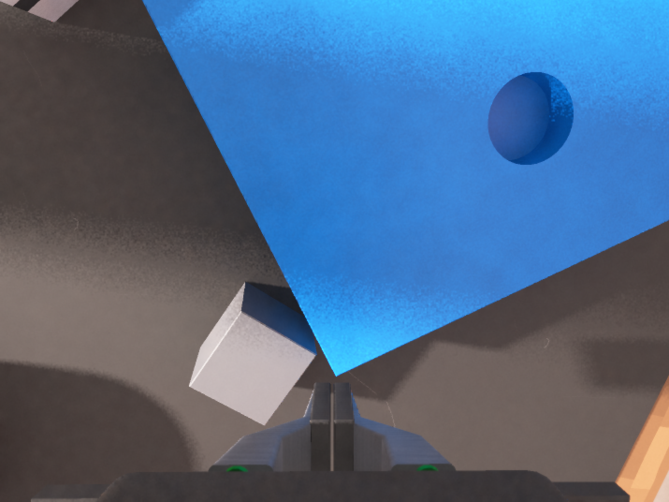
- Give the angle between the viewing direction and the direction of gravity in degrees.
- 17°
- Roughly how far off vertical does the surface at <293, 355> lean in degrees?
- 90°
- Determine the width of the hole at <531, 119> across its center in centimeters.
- 2.9 centimetres
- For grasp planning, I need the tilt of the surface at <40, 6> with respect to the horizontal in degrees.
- 90°
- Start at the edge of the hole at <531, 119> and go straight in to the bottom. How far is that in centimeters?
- 1.5 centimetres
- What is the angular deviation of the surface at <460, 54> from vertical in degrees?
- 90°
